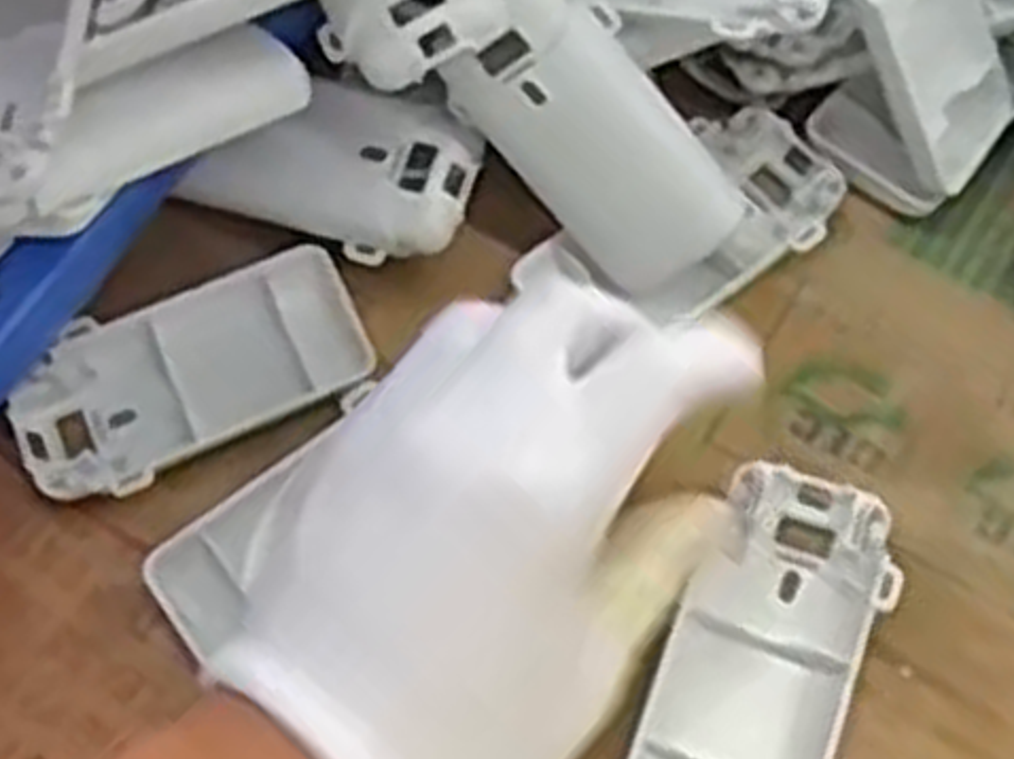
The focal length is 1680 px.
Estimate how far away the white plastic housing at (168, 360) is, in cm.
47.2
